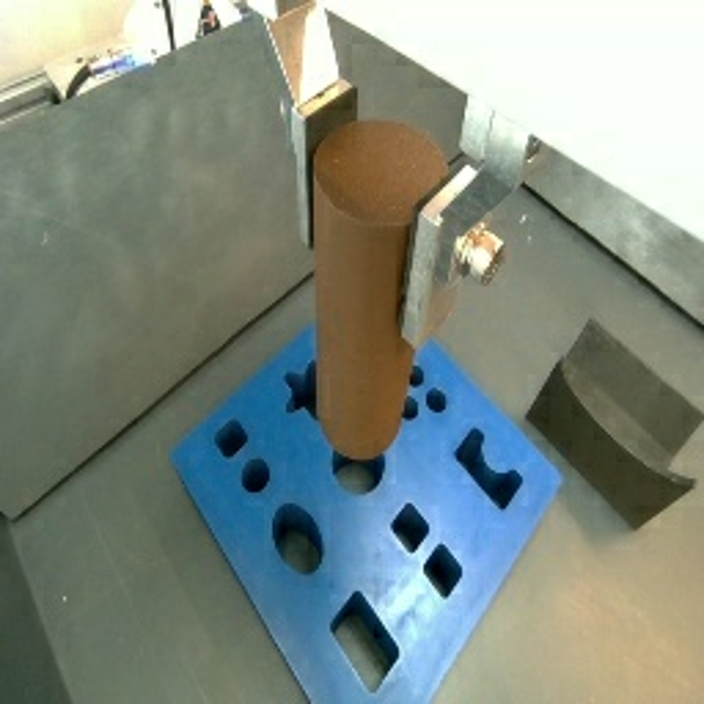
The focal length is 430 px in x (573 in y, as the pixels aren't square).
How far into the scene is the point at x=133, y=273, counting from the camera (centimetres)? 39.7 centimetres or so.
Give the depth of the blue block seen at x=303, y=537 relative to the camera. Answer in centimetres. 36.6 centimetres or so.
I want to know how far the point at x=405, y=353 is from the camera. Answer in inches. It's about 6.2 inches away.
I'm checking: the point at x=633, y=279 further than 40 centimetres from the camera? Yes
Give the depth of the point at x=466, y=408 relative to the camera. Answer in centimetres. It's about 37.7 centimetres away.
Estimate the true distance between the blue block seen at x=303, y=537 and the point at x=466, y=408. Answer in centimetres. It's about 16.3 centimetres.
